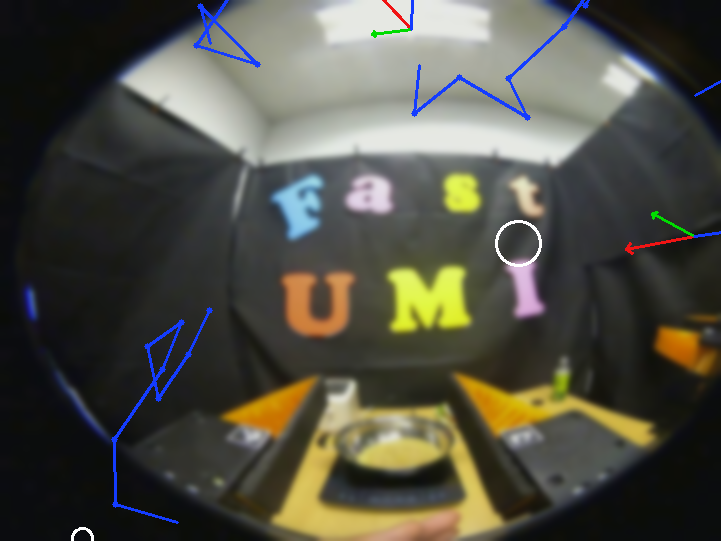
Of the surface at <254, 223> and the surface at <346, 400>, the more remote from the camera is the surface at <254, 223>.
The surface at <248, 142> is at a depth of 162 cm.
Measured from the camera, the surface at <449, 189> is 109 cm away.
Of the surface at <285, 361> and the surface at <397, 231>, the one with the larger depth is the surface at <397, 231>.
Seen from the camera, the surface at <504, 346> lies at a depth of 84 cm.
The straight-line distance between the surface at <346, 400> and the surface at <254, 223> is 99 cm.
